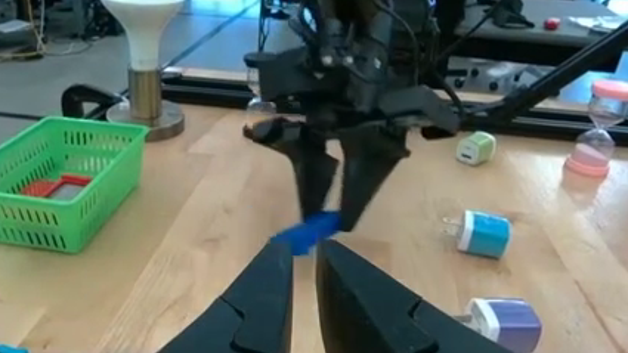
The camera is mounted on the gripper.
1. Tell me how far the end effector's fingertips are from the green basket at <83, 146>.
41.2 centimetres.
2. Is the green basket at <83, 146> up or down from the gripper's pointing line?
Down.
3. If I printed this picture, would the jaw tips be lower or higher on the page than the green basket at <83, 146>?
Lower.
